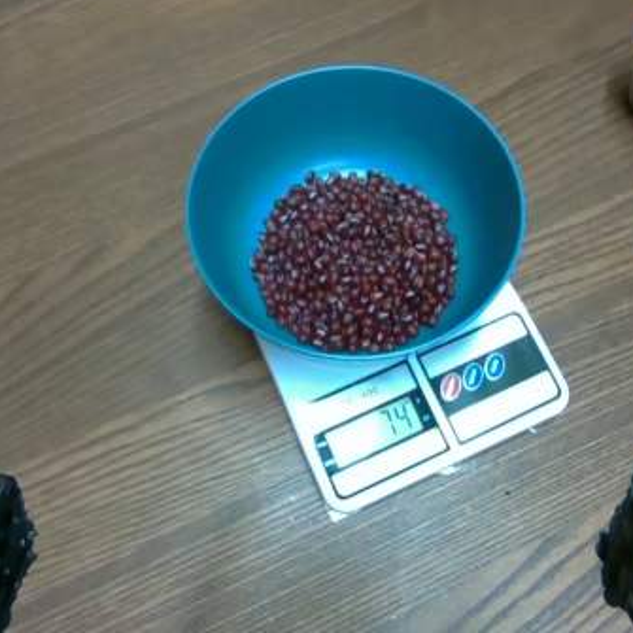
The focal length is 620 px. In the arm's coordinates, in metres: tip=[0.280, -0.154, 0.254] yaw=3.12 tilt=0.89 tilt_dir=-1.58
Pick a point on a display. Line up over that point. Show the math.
Display: at (388, 424)
Where the gripper would land: (327, 560)
Gap right in the picture ≈ 0.033 m
Gap up in the picture ≈ 0.071 m
Picture right, in the arm's axes = (cos(yaw), sin(yaw)) = (cos(3.12), sin(3.12)) = (-1.000, 0.022)
Picture up, in the arm's axes = (-sin(yaw), cos(yaw)) = (-0.022, -1.000)
Move = gap right * picture right + gap up * picture up = 0.033 * (-1.000, 0.022) + 0.071 * (-0.022, -1.000) = (-0.035, -0.070) m
Target = tip + move = (0.280, -0.154) + (-0.035, -0.070) = (0.245, -0.224) m
Distance to move = sqrt((-0.035)^2 + (-0.070)^2) = 0.078 m
Lined up before moving (within 0.02 m)? 0.078 >= 0.02, so no
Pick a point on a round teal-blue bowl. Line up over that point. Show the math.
Round teal-blue bowl: at (346, 119)
Where the gripper would land: (327, 560)
Gap right in the picture ≈ 0.008 m
Gap up in the picture ≈ 0.236 m
Picture right, in the arm's axes = (cos(yaw), sin(yaw)) = (cos(3.12), sin(3.12)) = (-1.000, 0.022)
Picture up, in the arm's axes = (-sin(yaw), cos(yaw)) = (-0.022, -1.000)
Move = gap right * picture right + gap up * picture up = 0.008 * (-1.000, 0.022) + 0.236 * (-0.022, -1.000) = (-0.013, -0.236) m
Target = tip + move = (0.280, -0.154) + (-0.013, -0.236) = (0.267, -0.390) m
Distance to move = sqrt((-0.013)^2 + (-0.236)^2) = 0.236 m
Lined up before moving (within 0.02 m)? 0.236 >= 0.02, so no
